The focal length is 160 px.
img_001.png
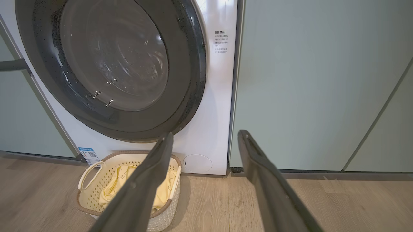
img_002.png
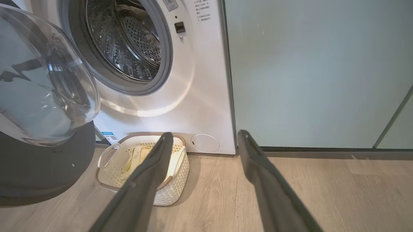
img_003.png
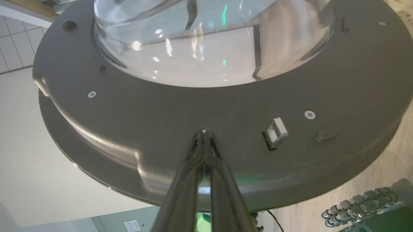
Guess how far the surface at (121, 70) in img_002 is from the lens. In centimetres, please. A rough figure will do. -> 57 centimetres.
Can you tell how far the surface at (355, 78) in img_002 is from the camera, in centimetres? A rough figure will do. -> 36 centimetres.
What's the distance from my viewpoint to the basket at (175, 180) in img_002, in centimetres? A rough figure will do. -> 48 centimetres.
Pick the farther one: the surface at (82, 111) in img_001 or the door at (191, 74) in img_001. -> The surface at (82, 111) in img_001.
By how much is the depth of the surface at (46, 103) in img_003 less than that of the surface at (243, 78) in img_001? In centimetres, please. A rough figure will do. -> 27 centimetres.
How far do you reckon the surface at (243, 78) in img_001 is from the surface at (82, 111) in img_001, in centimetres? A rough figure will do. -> 48 centimetres.
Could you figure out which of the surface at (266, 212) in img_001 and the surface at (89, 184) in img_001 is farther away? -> The surface at (89, 184) in img_001.
